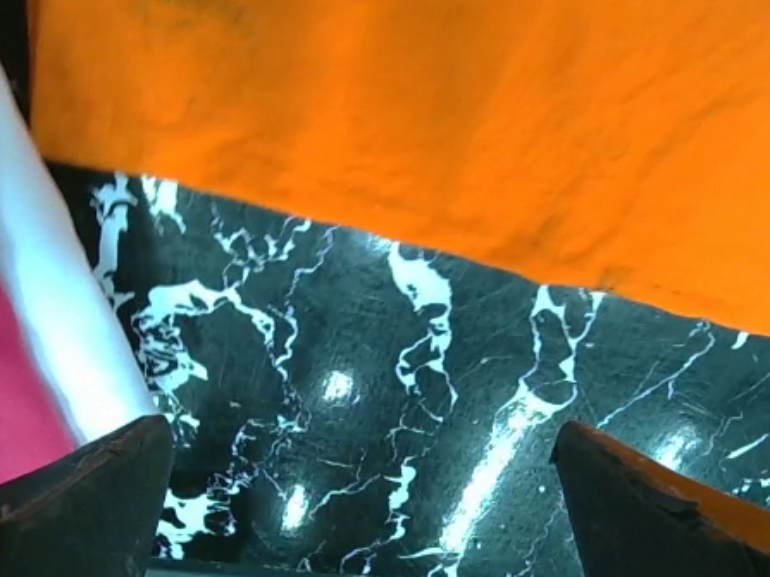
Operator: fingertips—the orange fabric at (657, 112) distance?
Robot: 12.8 centimetres
